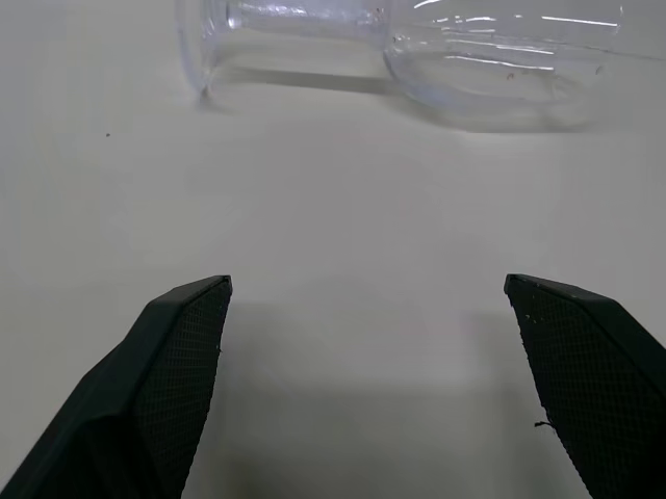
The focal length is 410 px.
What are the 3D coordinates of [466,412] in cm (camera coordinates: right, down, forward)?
(3.6, 4.2, 10.4)

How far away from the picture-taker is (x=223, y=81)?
186 millimetres

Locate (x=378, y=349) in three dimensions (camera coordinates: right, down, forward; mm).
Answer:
(14, 29, 117)

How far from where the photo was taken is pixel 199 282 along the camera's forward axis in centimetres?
9.4

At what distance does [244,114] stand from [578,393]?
0.16 metres

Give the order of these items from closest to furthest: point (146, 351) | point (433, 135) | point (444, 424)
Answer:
point (146, 351)
point (444, 424)
point (433, 135)

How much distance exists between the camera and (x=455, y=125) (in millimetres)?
185

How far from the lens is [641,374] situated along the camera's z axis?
6.1cm

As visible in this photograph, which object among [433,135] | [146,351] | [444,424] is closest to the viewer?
[146,351]

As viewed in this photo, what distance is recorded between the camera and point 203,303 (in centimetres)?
8.3

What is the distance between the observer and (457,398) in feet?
0.35

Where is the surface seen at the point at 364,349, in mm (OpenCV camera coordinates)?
(11, 29, 116)

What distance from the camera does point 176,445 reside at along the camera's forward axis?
0.07m

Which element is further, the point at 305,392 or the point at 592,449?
the point at 305,392

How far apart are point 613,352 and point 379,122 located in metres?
0.14

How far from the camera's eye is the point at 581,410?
2.88 inches

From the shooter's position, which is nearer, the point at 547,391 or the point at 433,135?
the point at 547,391

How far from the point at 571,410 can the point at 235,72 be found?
18.2 cm

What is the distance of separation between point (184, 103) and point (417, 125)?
0.338 feet

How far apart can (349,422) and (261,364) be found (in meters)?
0.03

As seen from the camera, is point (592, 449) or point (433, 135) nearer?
point (592, 449)

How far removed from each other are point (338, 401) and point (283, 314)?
0.094 ft

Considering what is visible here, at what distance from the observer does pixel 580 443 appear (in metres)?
0.07
